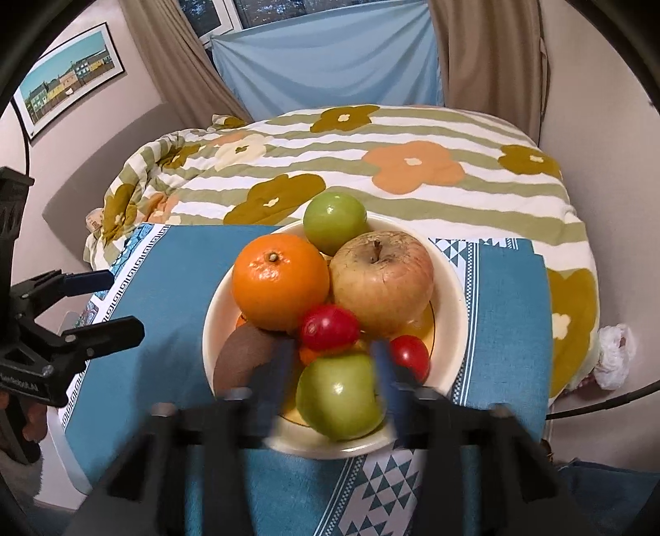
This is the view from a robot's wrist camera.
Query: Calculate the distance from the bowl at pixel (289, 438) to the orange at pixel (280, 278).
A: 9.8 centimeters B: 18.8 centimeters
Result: A
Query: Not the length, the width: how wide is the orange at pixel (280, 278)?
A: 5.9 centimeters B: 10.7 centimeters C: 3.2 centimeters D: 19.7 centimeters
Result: A
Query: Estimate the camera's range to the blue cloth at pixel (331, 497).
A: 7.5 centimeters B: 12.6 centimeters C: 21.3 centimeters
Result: B
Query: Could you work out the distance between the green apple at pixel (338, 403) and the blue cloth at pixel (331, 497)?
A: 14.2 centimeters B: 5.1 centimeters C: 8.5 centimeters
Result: C
